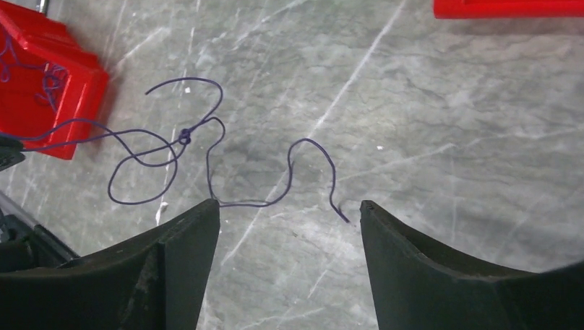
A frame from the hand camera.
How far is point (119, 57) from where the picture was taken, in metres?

0.374 metres

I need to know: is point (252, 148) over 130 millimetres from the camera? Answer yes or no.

yes

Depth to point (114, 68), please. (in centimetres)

38.0 centimetres

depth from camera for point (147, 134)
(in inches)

13.8 inches

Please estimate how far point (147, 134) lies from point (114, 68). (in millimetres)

101 millimetres

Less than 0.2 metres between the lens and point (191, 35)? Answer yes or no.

no

